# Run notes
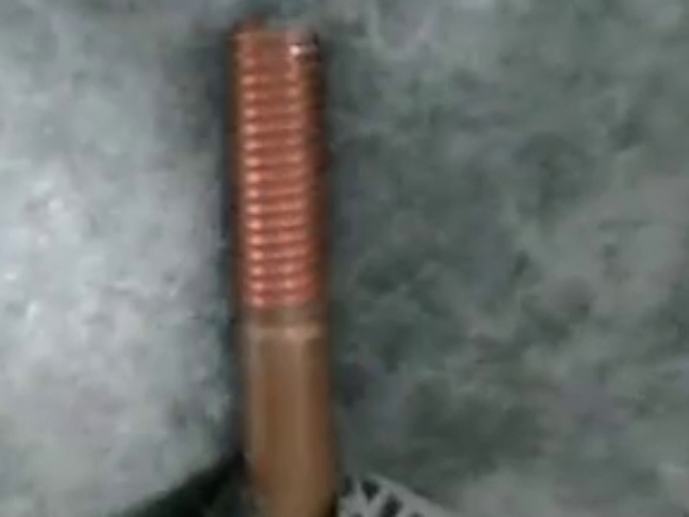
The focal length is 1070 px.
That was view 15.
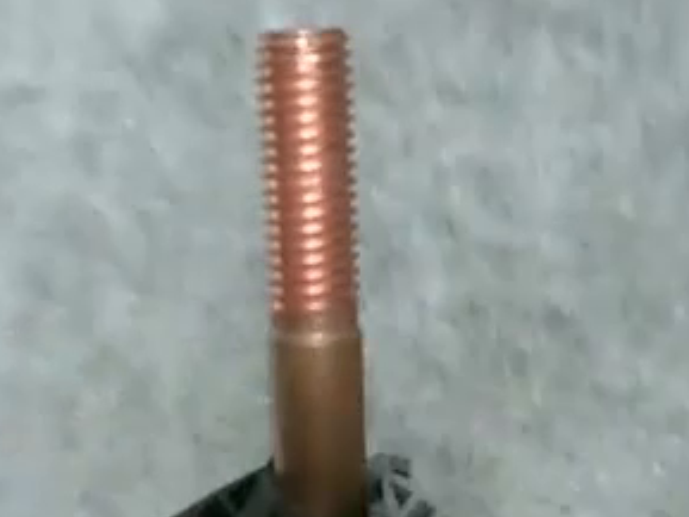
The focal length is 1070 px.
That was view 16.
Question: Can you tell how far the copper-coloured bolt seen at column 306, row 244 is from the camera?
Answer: 4.8 in

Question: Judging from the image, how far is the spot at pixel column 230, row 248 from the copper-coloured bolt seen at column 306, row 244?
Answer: 4.0 in

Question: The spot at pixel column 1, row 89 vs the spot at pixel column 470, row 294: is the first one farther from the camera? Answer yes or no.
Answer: Yes

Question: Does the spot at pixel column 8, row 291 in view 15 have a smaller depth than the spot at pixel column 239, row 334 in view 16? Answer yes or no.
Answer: Yes

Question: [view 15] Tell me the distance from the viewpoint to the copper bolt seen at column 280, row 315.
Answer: 4.1 in

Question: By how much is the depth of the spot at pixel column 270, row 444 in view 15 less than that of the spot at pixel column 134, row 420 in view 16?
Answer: 5.2 in

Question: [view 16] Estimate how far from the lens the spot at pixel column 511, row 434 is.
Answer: 7.5 in

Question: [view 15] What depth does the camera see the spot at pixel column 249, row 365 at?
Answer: 4.2 in

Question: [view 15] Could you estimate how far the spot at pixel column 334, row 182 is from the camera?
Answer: 4.0 in

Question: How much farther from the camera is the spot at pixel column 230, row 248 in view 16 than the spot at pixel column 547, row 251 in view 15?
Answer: 4.8 in

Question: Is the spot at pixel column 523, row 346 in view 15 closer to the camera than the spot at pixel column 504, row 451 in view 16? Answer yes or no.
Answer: Yes

